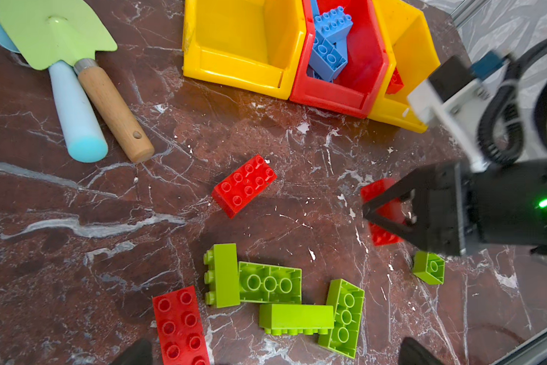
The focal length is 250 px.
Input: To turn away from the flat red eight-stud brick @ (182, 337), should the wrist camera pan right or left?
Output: Right.
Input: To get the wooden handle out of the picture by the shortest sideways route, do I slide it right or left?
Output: Left.
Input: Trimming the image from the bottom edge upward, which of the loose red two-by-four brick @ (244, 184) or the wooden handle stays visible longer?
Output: The wooden handle.
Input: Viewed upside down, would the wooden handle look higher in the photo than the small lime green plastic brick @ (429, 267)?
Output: No.
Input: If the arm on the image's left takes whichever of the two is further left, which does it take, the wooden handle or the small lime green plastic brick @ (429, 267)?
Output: The wooden handle.
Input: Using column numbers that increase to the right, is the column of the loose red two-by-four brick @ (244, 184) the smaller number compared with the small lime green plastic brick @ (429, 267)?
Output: Yes.
